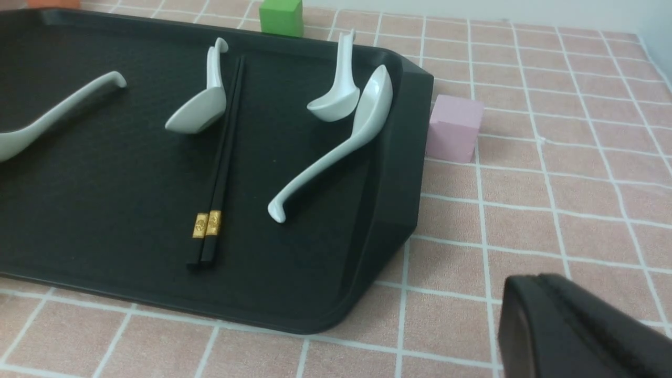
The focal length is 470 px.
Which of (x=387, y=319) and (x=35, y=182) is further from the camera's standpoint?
(x=35, y=182)

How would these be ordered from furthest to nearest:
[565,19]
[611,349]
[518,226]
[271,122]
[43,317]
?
1. [565,19]
2. [271,122]
3. [518,226]
4. [43,317]
5. [611,349]

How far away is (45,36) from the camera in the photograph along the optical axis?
1.557 feet

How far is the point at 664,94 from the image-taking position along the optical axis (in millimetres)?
443

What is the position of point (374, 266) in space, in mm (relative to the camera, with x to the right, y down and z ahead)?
(21, 40, 261)

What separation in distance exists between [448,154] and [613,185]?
121mm

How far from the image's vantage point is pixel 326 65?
0.448 metres

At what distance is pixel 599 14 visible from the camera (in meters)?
0.531

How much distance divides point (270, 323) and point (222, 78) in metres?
0.258

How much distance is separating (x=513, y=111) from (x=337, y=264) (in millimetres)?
231

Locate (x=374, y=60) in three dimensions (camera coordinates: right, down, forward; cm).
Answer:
(3.5, -12.3, 43.9)

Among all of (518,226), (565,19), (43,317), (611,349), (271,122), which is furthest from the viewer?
(565,19)

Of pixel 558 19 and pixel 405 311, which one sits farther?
pixel 558 19

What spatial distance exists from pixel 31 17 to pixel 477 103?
0.442m

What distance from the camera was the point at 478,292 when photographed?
0.908 ft

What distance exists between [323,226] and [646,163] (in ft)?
0.851

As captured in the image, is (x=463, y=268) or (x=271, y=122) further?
(x=271, y=122)

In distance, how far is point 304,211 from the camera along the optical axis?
12.50 inches

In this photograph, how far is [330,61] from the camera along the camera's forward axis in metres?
0.451

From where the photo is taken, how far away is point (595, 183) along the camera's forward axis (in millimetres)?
350

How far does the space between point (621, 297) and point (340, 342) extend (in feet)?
0.547

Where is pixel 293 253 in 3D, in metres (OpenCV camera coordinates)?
(-0.026, 0.037, 0.291)

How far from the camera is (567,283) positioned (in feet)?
0.358
